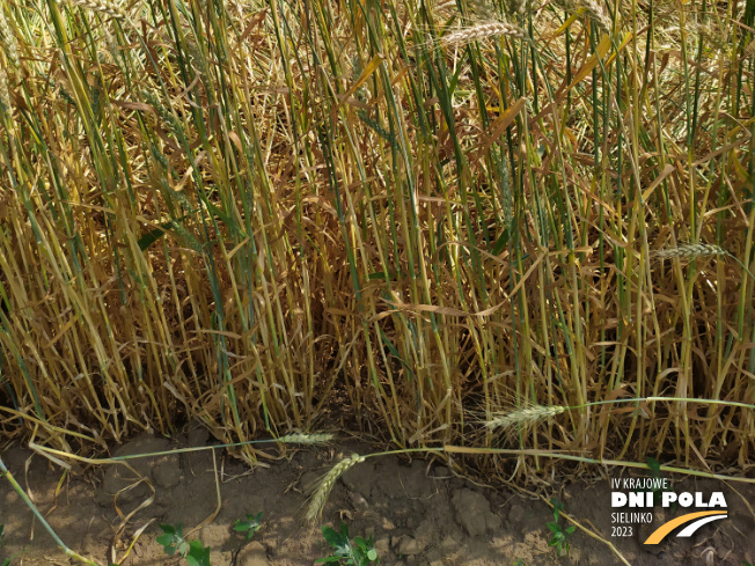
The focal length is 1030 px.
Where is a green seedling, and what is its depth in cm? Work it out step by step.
Location: (558, 530)
Edge pixels: (555, 498), (562, 555)
Size in pixels = √((562 - 555)² + (555 - 498)²) = 57 px
Actual size ≈ 6.0 cm
Distance = focal length · actual size / size in pixels = 1030 · 6.0 / 57 = 108.4 cm
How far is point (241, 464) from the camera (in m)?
1.182
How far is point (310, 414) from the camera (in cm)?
118.5
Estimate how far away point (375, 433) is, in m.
1.201
